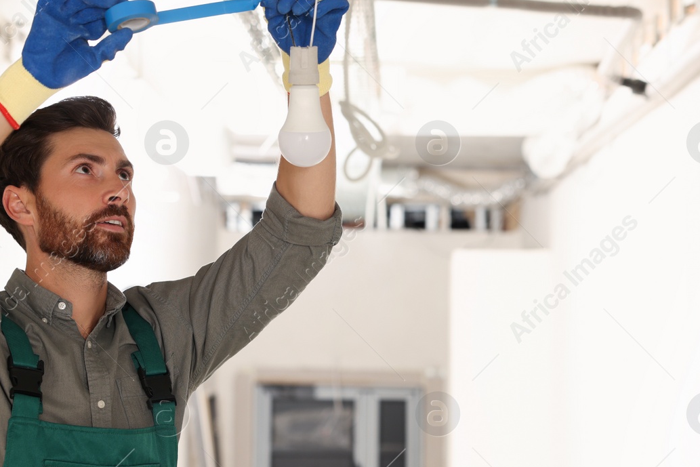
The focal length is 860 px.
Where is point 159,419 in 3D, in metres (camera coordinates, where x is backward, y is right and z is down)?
(-1.23, -0.28, 0.27)

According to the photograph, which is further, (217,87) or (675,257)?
(217,87)

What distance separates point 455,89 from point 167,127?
4.91ft

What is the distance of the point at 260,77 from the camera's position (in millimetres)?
4180

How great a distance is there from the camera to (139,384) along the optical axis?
4.18ft

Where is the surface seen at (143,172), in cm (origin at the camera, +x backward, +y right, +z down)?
(-342, -82, -24)

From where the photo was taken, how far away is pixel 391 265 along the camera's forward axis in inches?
227

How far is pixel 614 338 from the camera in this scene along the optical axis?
362cm

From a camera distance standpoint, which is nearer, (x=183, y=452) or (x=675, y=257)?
(x=675, y=257)

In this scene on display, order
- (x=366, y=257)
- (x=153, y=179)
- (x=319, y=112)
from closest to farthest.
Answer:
(x=319, y=112)
(x=153, y=179)
(x=366, y=257)

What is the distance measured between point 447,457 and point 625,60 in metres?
2.82

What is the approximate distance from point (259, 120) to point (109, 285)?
3.40 m

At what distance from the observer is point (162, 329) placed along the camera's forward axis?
4.45ft

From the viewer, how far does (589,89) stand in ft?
12.0

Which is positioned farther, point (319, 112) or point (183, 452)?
point (183, 452)

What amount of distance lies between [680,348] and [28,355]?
7.48ft

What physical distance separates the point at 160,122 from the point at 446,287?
2773 millimetres

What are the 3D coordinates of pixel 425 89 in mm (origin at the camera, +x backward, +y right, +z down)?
(-4272, 363, -696)

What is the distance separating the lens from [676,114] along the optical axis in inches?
118

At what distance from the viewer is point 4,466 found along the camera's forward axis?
3.61ft

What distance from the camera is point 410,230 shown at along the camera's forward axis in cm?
583

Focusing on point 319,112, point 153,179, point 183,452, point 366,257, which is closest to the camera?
point 319,112

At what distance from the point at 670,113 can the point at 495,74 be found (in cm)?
142
